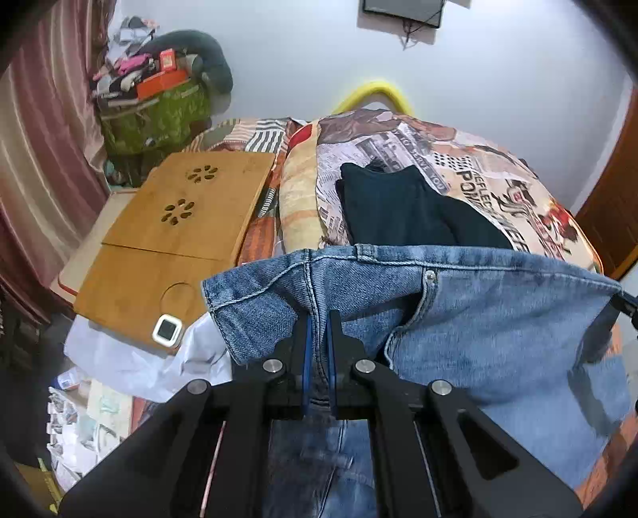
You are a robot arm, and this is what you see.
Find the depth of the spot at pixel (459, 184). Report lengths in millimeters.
519 millimeters.
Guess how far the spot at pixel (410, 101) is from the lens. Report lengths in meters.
The camera is 1.128 meters from the spot at pixel (410, 101).
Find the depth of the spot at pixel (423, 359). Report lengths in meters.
0.144 meters from the camera.
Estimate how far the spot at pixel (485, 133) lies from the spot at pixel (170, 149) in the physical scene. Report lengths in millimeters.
1898 millimeters
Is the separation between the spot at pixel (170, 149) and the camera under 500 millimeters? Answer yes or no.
No.
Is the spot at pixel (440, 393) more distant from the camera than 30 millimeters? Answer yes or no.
Yes.
